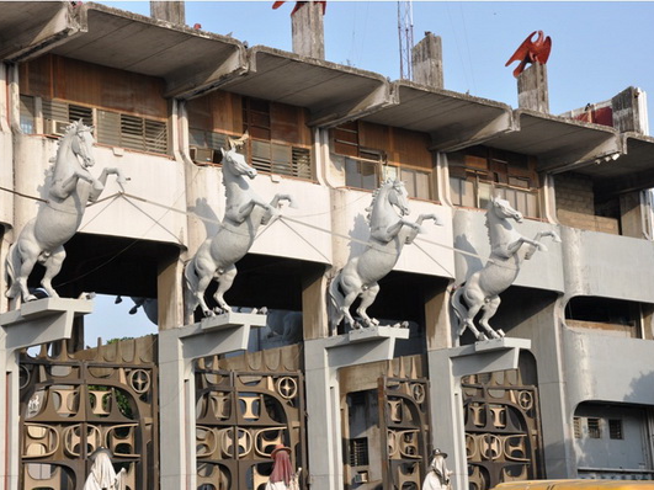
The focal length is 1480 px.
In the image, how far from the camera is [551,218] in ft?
134

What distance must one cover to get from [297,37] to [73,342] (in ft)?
30.7

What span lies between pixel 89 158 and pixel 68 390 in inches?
214

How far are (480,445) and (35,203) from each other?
14.2m

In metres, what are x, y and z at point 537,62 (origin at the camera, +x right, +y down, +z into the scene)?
(5.75, -4.99, 40.38)

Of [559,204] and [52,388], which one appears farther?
[559,204]

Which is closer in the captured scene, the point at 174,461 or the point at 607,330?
the point at 174,461

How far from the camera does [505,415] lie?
39026 millimetres

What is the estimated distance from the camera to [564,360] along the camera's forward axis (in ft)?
130

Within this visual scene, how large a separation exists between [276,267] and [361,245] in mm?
2134

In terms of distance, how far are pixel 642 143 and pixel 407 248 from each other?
875 cm

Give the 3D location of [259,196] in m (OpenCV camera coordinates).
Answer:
(-1.43, -1.03, 31.23)

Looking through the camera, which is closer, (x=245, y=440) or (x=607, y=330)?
(x=245, y=440)

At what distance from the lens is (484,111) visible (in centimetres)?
3687

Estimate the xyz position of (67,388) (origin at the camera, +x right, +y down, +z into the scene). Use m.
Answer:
(-5.54, 3.06, 31.45)

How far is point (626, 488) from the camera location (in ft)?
74.6

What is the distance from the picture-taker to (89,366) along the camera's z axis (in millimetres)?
31457

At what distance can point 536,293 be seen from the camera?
40063 mm

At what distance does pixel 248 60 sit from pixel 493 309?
30.8ft

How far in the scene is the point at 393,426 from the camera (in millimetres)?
35853

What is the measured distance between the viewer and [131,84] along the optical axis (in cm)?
3295
